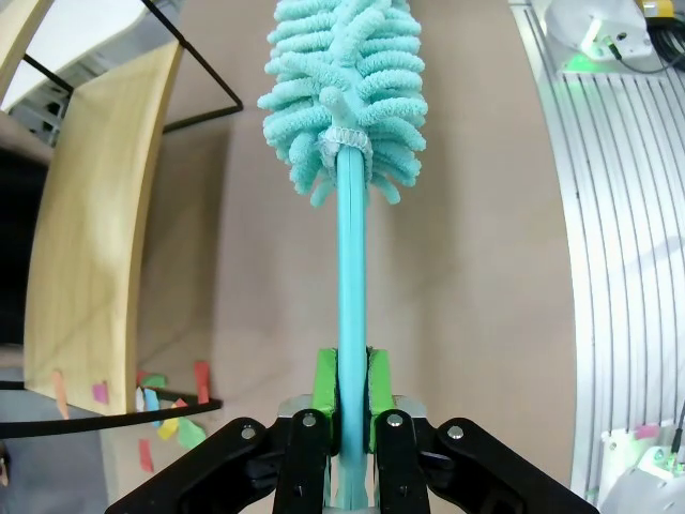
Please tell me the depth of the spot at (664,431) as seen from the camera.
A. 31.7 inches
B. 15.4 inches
B. 15.4 inches
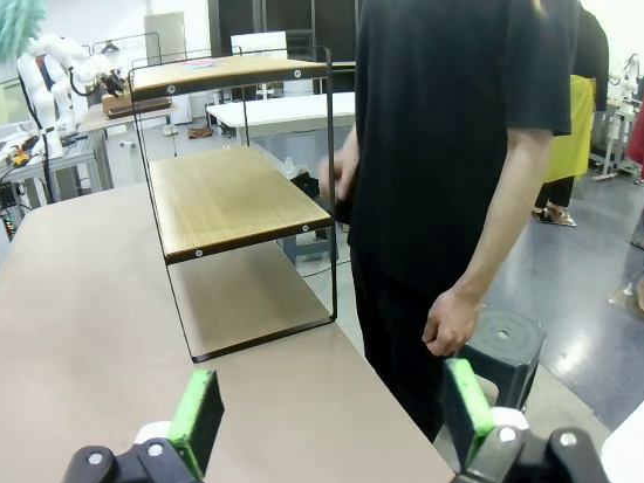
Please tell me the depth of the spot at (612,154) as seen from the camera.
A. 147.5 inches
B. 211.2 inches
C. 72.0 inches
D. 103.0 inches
A. 147.5 inches
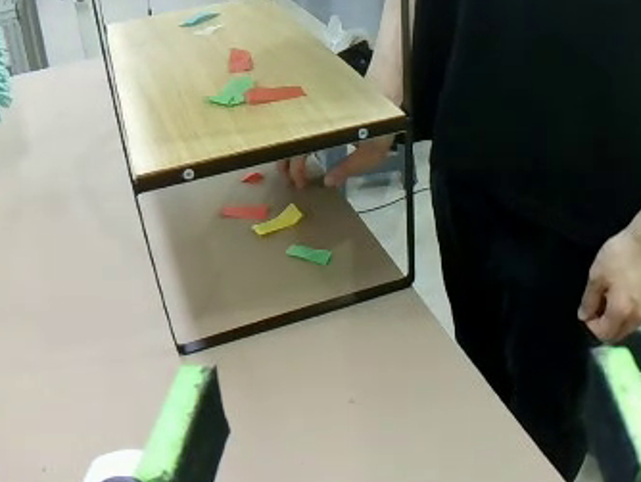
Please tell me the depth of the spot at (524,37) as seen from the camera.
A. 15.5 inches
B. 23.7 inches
B. 23.7 inches
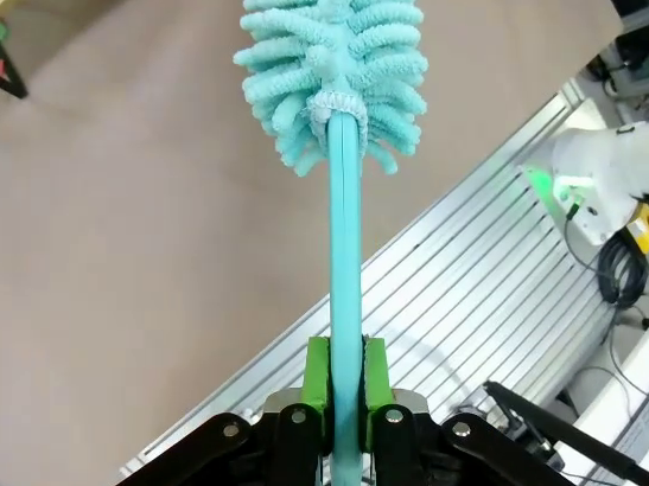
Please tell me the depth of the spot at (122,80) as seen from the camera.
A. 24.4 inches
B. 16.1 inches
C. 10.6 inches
B. 16.1 inches
